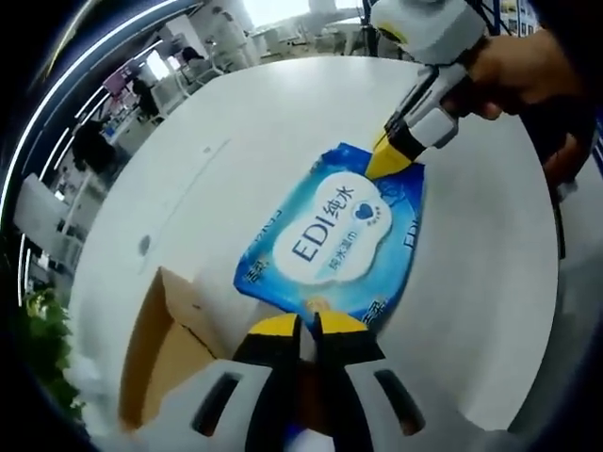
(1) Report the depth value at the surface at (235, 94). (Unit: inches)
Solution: 17.7 in
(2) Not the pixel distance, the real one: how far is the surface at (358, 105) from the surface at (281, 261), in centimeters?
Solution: 28.0 cm
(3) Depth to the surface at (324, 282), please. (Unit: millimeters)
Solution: 135 mm
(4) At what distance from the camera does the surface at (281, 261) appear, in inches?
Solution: 5.8 in
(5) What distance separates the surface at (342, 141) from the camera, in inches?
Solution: 9.7 in
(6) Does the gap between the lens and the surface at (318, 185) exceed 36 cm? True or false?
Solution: false
